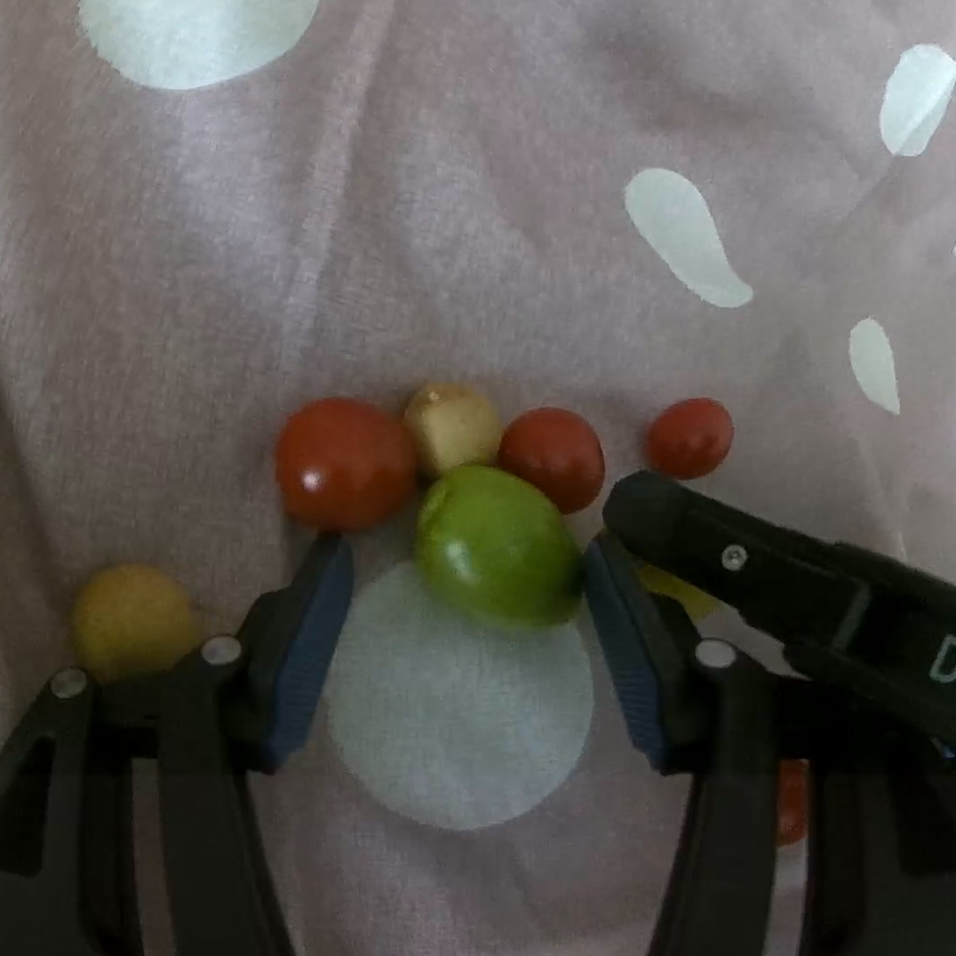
Using the green fruit at [496, 549] as the anchor, say whether the red tomato at [342, 452] is right or left of it in the image. Left
To place the yellow fruit at [135, 625] at the red tomato at [342, 452], which direction across the image would it travel, left or right? Right
As seen in the frame, should the yellow fruit at [135, 625] be carried up or down to reach the red tomato at [342, 452]? Up
Is the red tomato at [342, 452] under 7 centimeters wide? Yes
Is the green fruit at [496, 549] under 10 centimeters wide? Yes
